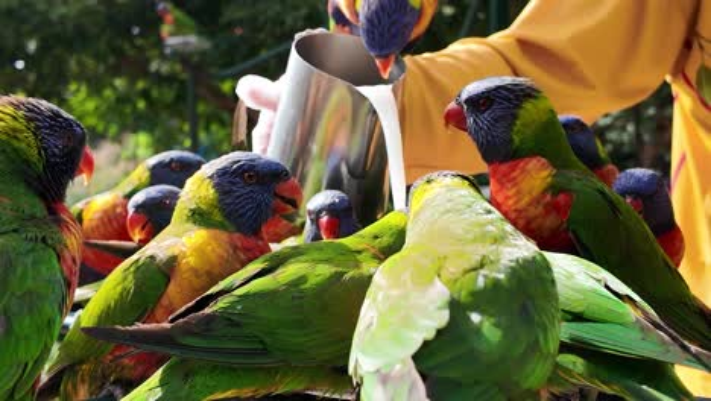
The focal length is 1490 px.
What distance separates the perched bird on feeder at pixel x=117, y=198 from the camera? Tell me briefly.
About 1.094 m from the camera.

